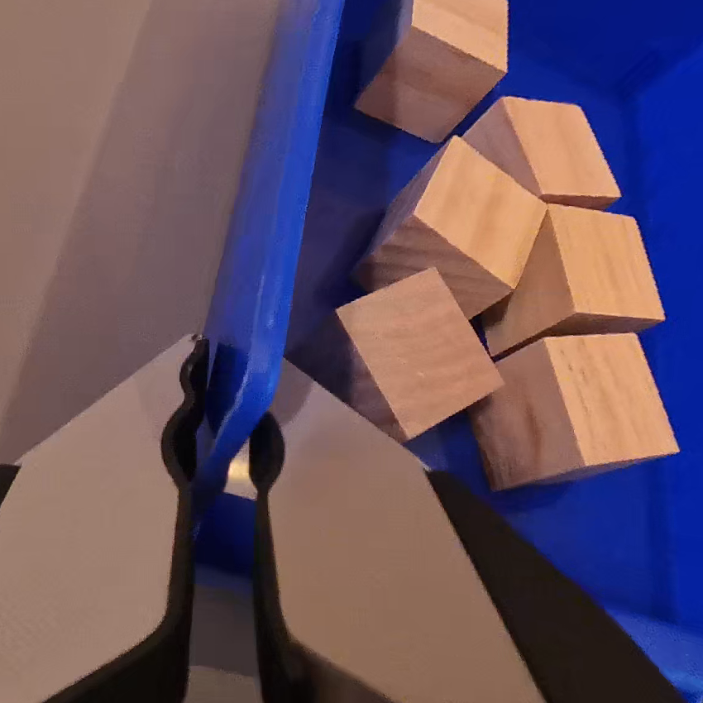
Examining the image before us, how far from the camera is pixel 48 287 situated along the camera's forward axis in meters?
0.18

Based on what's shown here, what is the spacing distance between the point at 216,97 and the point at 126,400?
16.7 cm

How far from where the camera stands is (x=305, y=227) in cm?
23.4

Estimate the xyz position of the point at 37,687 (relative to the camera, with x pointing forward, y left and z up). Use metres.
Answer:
(0.058, 0.031, -0.033)

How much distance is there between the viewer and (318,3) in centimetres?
12.8

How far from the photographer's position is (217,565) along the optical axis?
0.14m

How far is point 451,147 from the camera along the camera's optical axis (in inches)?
8.74

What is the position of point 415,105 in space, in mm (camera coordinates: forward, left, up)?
(264, -20, 89)

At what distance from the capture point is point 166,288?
0.656 ft

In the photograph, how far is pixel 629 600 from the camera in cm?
24.2

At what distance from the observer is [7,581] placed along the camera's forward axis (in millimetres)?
69

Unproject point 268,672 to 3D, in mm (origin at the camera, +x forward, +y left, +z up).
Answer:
(75, 10, -38)

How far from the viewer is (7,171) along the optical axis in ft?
0.62
